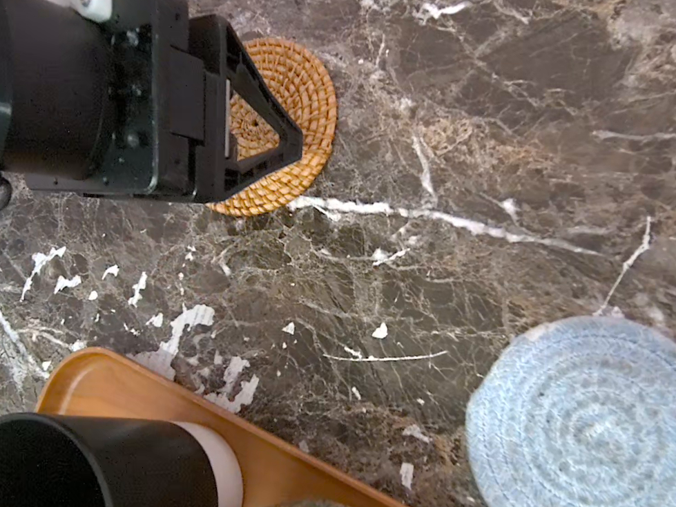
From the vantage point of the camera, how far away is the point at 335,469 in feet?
0.722

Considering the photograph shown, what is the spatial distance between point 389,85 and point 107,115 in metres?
0.156

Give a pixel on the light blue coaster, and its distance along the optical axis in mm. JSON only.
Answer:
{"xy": [597, 441], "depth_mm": 195}

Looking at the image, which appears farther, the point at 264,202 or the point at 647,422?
the point at 264,202

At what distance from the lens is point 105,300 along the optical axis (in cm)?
30.2

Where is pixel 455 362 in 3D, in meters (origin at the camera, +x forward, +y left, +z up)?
(0.228, -0.060, -0.052)

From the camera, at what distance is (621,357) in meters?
0.200

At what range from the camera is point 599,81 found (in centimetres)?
24.0

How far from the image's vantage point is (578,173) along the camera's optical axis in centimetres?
23.1

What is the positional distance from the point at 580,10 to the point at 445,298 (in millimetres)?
161

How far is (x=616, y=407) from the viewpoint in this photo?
195 mm

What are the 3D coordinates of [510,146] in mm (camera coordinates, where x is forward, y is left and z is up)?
(245, -91, 51)

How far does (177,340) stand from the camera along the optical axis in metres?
0.279

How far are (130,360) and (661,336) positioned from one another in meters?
0.274

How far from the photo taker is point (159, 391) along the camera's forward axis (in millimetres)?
271

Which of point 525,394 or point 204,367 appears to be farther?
point 204,367

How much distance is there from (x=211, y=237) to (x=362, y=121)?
11.1 cm

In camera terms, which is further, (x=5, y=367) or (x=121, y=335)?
(x=5, y=367)
